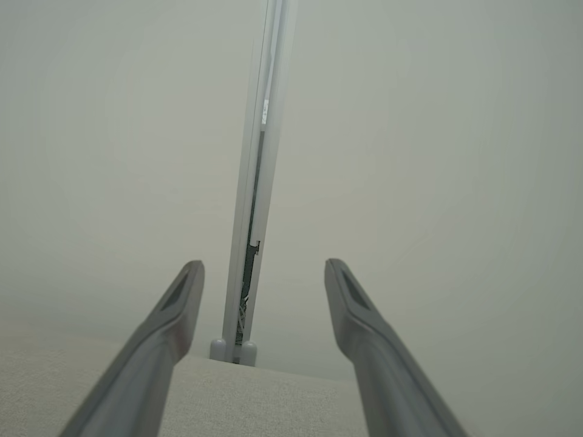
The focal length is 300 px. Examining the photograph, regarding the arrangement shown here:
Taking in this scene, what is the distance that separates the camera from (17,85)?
0.603 metres

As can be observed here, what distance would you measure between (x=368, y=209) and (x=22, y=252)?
32.11 inches

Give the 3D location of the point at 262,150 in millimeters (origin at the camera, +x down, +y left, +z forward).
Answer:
(-144, 63, 655)

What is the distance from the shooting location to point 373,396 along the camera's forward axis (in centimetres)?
6.5

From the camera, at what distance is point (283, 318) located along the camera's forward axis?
70.4 centimetres

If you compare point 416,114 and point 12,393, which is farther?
point 416,114

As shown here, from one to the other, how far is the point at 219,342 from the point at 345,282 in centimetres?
69.4

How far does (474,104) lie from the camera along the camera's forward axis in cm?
63.3

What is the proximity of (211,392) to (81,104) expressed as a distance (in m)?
0.641

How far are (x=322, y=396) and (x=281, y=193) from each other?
40.3 centimetres

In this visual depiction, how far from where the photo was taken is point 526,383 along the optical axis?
2.347ft

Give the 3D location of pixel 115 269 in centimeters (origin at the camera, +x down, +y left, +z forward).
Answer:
(11.9, 41.7, 66.5)

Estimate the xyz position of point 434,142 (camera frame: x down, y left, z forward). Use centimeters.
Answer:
(-15.1, -28.3, 64.3)

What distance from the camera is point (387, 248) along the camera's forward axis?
674 millimetres

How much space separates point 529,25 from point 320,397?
0.759 meters

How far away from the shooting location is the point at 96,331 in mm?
679

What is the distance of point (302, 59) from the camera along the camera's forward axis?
62.5cm

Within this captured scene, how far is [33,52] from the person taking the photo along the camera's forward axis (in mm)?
597

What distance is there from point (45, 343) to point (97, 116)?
1.538 ft

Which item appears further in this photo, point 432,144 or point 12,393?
point 432,144
